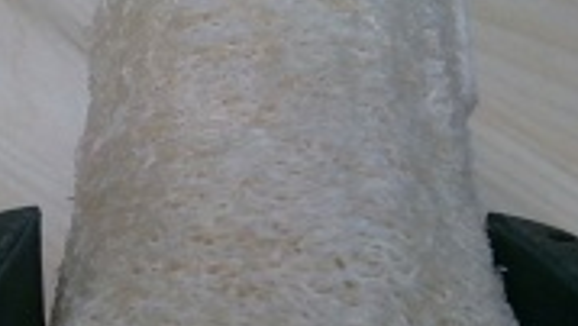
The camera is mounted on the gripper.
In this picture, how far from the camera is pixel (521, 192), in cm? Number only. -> 20.4
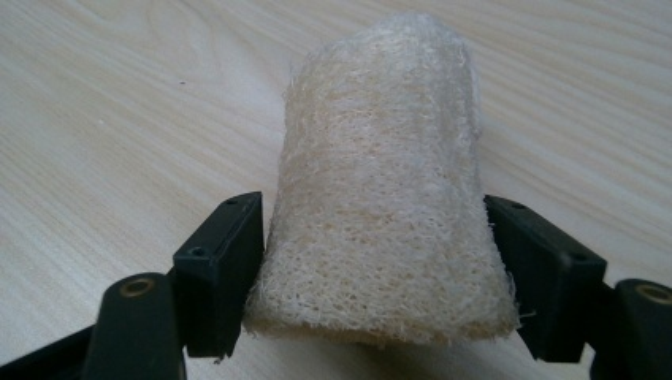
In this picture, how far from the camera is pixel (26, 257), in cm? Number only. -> 12.8
